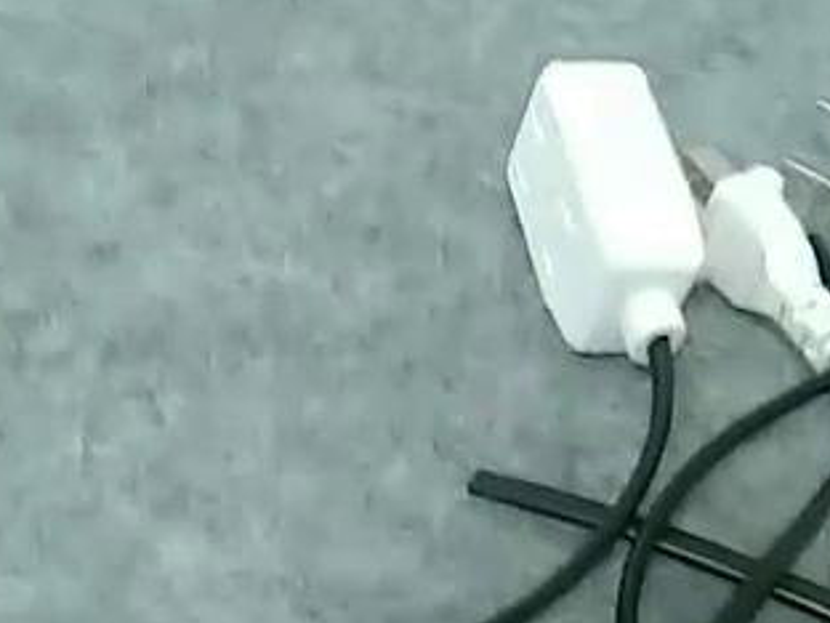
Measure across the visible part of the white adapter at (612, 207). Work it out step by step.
Actual span ≈ 2.5 cm
Opposite edges: (525, 237), (686, 183)
Apparent span = √((686 - 525)² + (237 - 183)²) = 170 px
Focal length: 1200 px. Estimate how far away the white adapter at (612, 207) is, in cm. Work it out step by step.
Distance from the camera = focal length × actual span / apparent span = 1200 × 2.5 / 170 = 17.6 cm
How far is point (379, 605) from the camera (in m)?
0.164
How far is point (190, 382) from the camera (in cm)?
17.3
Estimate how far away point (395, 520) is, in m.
0.170
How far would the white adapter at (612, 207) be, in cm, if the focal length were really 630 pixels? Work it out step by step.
Distance from the camera = focal length × actual span / apparent span = 630 × 2.5 / 170 = 9.3 cm
